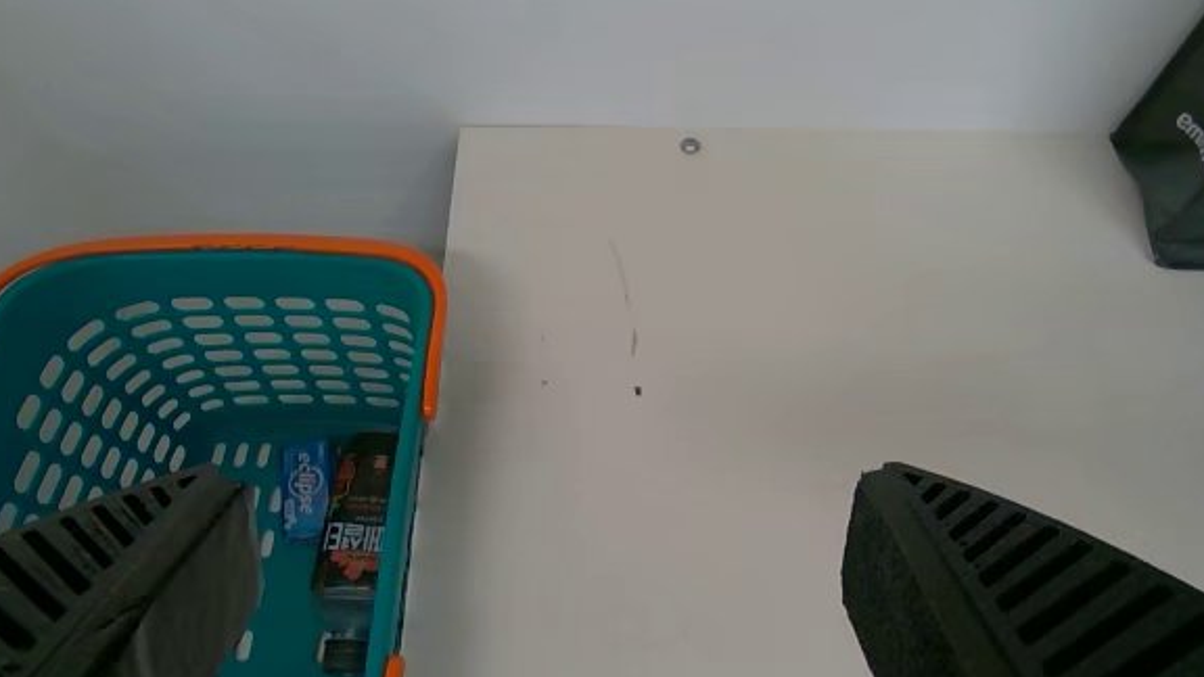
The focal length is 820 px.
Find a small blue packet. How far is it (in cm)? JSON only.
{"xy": [306, 489], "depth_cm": 58.9}
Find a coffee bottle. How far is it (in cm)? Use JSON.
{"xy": [352, 533], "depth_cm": 53.3}
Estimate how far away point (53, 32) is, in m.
0.530
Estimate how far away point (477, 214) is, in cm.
56.4
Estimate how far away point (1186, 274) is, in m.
0.549
